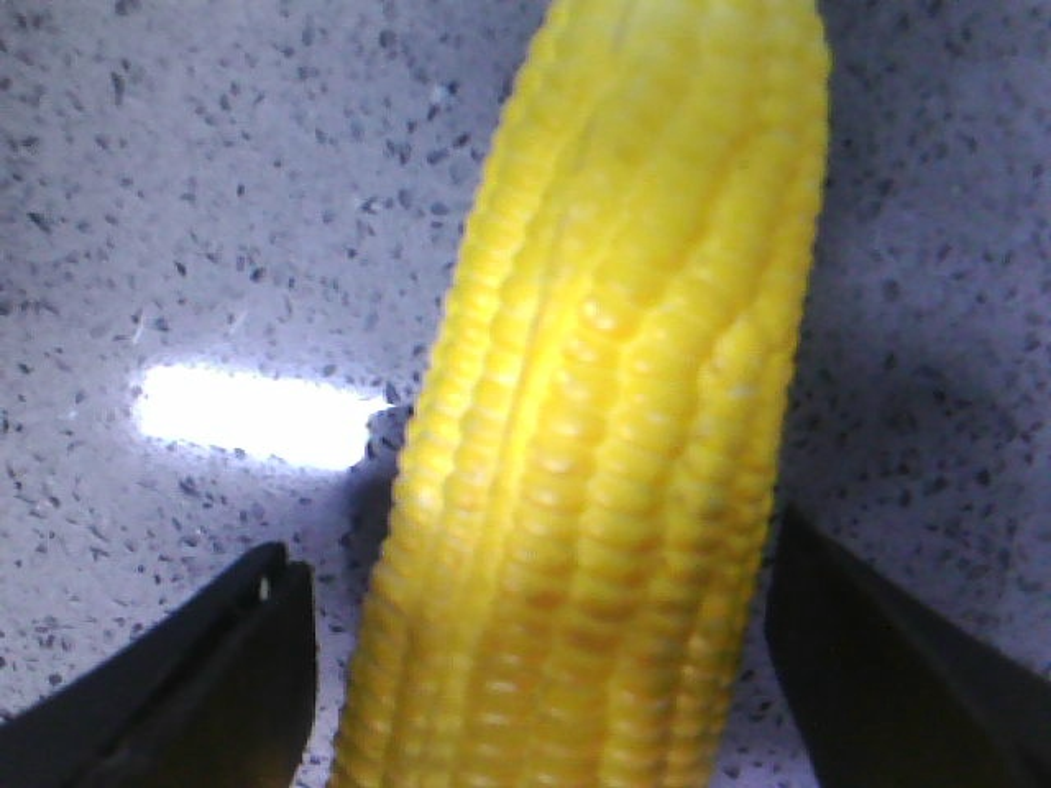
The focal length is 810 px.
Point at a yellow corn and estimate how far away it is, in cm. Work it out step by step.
Pixel: (552, 619)
Edges: (433, 364), (779, 438)
Apparent size = √((779 - 433)² + (438 - 364)²) = 354 px
Actual size ≈ 4.4 cm
Distance from the camera = focal length × actual size / apparent size = 810 × 4.4 / 354 = 10.1 cm
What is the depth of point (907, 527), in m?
0.135
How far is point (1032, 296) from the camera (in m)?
0.129
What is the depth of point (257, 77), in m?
0.133
